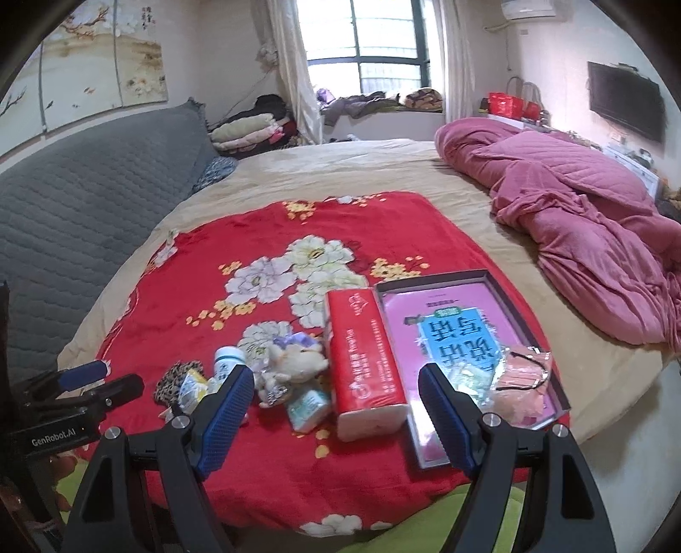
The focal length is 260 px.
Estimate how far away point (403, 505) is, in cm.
21.9
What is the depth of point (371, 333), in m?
0.301
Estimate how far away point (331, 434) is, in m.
0.286
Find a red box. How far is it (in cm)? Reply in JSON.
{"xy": [370, 402], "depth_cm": 23.6}
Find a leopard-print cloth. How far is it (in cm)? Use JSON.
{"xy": [166, 390], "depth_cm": 32.3}
